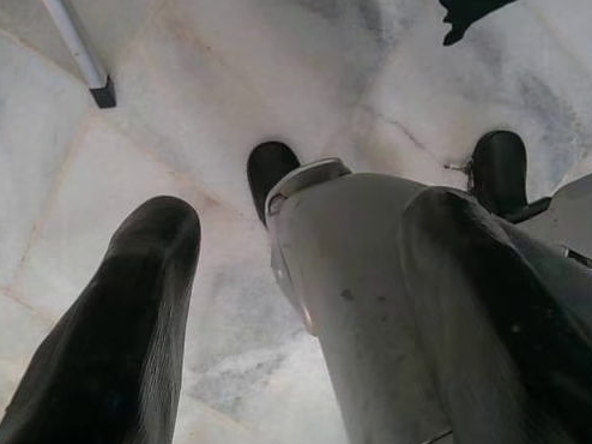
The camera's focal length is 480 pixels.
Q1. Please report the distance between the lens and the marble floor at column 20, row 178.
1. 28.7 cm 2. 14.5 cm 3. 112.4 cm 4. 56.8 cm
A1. 4.

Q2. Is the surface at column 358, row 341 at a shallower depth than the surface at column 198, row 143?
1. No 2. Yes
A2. 2.

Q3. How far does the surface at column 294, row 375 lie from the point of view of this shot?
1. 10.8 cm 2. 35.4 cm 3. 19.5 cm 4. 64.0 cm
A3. 4.

